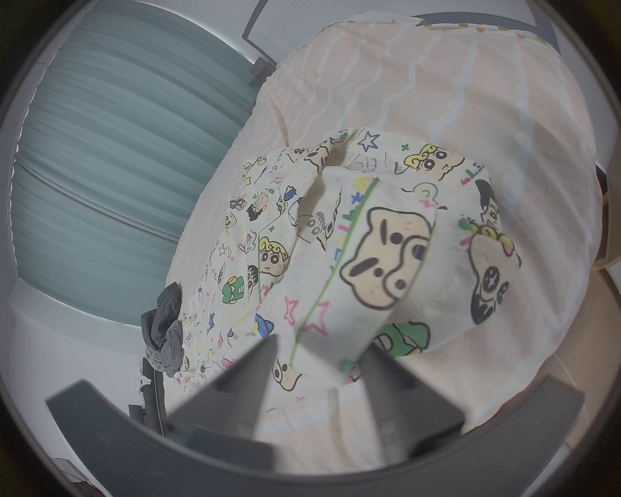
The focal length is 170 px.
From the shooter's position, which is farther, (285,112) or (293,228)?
(285,112)

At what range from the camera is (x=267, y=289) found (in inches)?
6.58

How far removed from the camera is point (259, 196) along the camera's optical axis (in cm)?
27.8

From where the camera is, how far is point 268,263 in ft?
0.57

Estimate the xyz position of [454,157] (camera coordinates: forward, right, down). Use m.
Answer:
(0.093, 0.111, -0.069)

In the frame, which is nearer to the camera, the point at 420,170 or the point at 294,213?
the point at 420,170

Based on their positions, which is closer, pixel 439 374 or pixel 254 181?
pixel 439 374

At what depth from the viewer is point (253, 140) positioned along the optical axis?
53.8 cm

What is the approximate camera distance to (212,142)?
1146 millimetres

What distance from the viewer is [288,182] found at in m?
0.19

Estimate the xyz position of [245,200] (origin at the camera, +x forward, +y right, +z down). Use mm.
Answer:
(313, -129, -96)

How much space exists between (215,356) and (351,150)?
0.33m

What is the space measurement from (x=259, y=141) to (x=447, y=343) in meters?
0.58

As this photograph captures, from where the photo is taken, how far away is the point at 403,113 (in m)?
0.14

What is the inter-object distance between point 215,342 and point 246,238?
0.621 feet

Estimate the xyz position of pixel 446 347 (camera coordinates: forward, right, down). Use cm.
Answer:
(7.1, 7.9, 5.7)

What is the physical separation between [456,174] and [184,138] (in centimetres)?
167.5

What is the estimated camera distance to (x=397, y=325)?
0.271 feet

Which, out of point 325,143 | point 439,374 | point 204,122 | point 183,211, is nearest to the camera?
point 439,374

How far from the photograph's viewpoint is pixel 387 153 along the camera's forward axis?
0.14 meters

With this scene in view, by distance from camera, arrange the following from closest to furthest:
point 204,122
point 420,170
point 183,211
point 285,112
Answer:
point 420,170
point 285,112
point 204,122
point 183,211

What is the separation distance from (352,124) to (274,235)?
0.601 feet

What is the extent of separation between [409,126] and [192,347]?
1.810 ft
